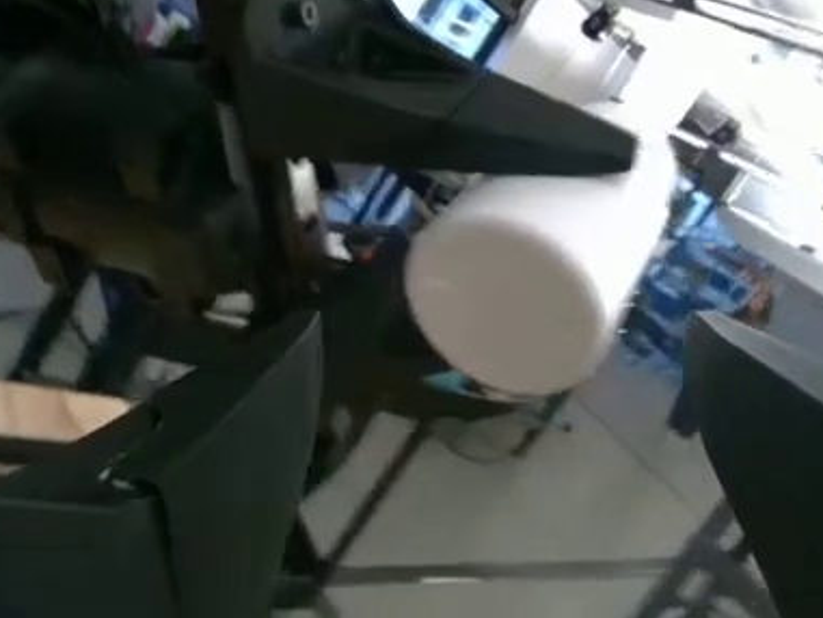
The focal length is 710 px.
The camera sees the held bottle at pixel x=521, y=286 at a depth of 125 mm.
